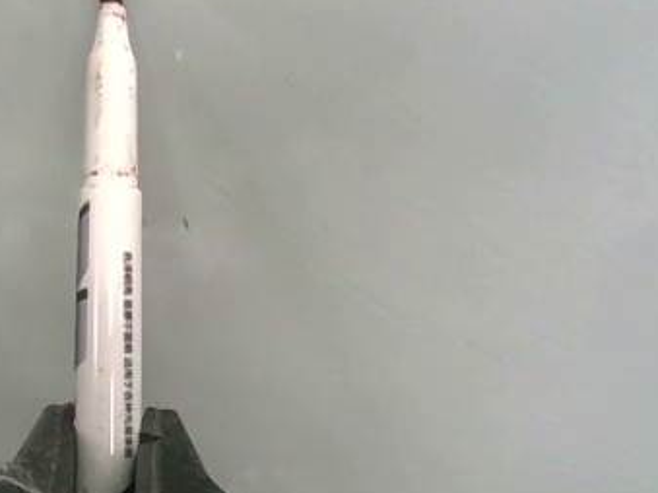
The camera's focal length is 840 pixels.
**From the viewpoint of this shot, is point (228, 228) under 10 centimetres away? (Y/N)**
N

